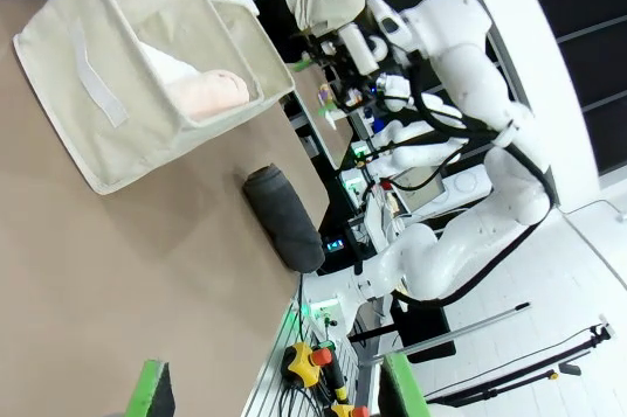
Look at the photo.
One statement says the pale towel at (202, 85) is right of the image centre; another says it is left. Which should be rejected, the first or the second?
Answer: the first
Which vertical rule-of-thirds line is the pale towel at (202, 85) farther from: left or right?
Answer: right
